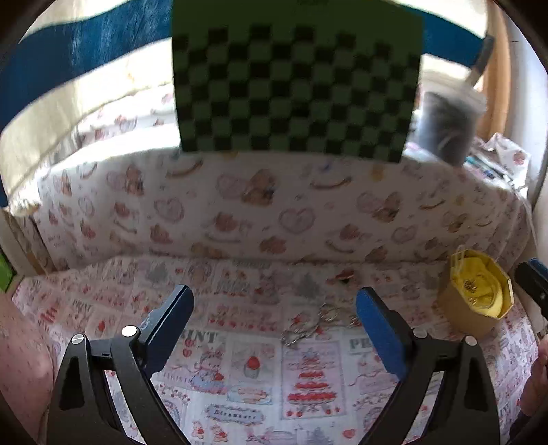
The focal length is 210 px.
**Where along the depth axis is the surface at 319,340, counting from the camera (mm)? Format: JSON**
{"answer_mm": 171}

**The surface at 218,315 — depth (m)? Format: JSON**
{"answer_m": 0.186}

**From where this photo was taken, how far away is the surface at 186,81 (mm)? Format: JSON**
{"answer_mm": 105}

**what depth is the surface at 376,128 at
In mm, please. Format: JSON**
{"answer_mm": 125}

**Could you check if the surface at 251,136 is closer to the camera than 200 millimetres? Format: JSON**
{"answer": true}

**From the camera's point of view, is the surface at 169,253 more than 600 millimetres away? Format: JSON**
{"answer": false}

